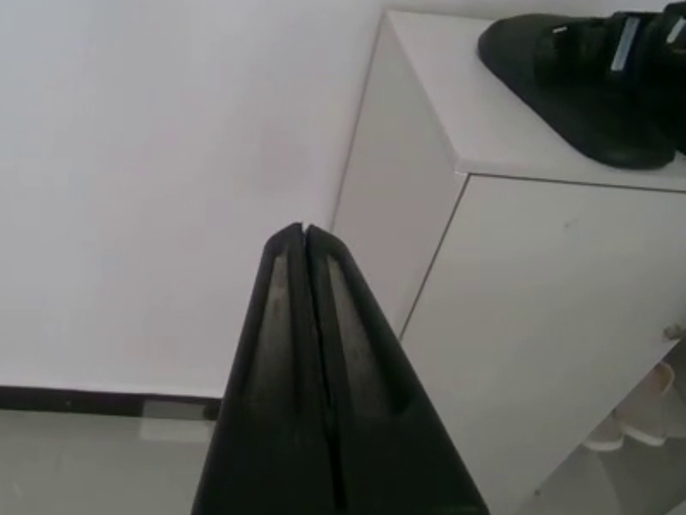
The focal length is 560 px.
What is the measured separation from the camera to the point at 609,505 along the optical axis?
957 mm

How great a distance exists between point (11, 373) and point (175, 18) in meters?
0.683

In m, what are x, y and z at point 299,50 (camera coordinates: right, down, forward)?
(-0.047, -0.215, 0.592)

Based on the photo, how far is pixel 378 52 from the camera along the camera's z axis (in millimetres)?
576

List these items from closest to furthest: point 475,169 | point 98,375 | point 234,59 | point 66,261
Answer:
point 475,169, point 234,59, point 66,261, point 98,375

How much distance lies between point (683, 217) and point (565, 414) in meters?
0.252

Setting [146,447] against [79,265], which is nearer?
[79,265]

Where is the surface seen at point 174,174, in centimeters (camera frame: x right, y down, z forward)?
(-20.7, -10.2, 67.0)

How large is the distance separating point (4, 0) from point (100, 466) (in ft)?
2.448

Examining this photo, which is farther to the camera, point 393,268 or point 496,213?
point 393,268

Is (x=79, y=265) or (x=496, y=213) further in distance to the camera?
(x=79, y=265)

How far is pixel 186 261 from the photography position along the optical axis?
0.766 metres

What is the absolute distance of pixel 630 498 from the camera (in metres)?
0.931

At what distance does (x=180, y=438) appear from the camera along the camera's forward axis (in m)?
0.996

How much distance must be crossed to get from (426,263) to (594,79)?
185 mm

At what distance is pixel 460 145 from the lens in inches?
14.65

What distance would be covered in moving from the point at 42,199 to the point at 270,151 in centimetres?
29.6

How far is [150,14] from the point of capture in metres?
0.545

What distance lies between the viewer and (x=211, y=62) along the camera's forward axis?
1.922 feet

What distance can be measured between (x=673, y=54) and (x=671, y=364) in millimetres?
615

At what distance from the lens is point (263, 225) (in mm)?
737

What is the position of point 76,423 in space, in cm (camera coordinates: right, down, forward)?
(-48.5, 30.2, 96.7)

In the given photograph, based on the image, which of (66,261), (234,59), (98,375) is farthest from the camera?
(98,375)
